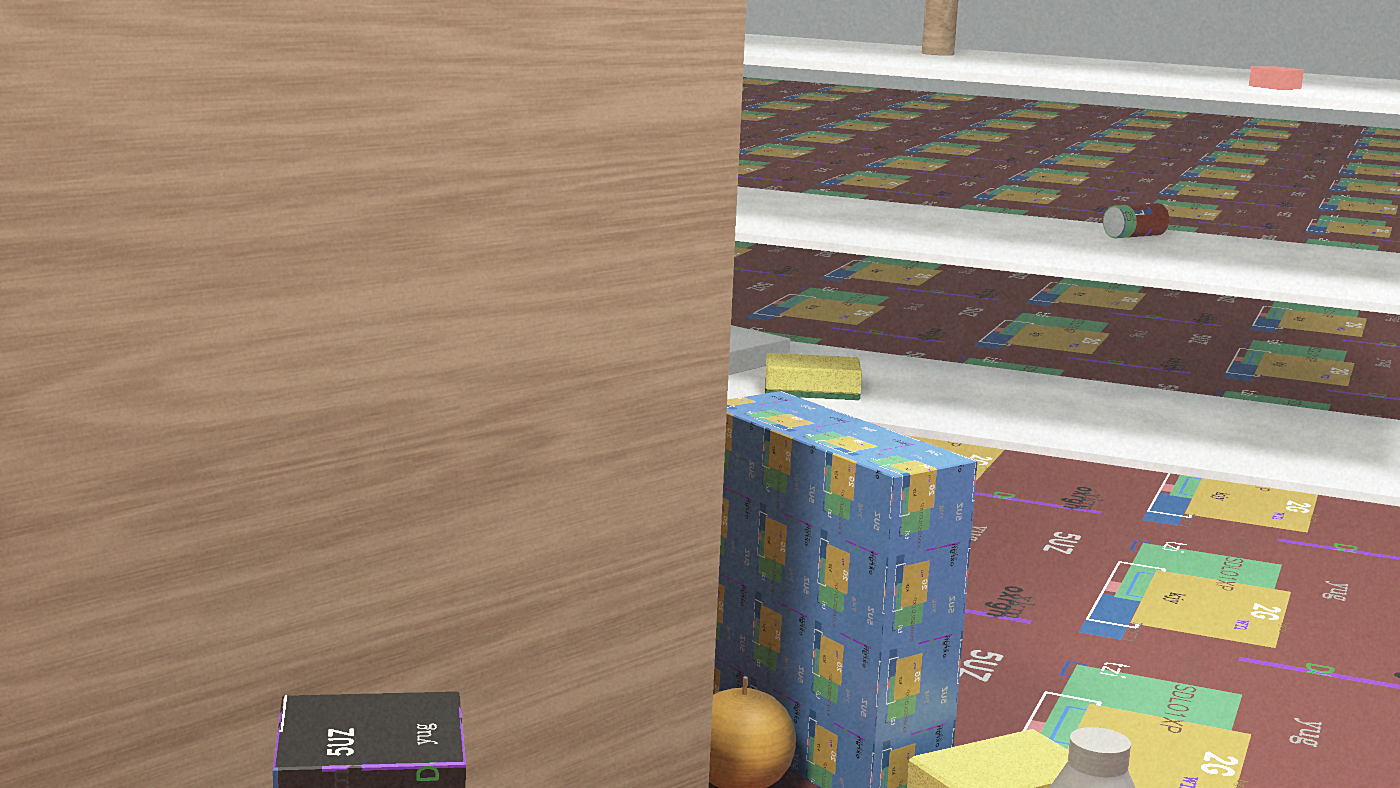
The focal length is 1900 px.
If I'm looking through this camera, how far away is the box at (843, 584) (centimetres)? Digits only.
105.8

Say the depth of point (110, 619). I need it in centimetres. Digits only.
73.7

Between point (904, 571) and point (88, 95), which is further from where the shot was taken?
point (904, 571)

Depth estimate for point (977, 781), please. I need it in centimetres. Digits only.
103.1

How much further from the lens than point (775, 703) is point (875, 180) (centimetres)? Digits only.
246.6

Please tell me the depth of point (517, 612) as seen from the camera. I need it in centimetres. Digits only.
89.7

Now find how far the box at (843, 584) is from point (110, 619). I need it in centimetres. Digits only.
44.6

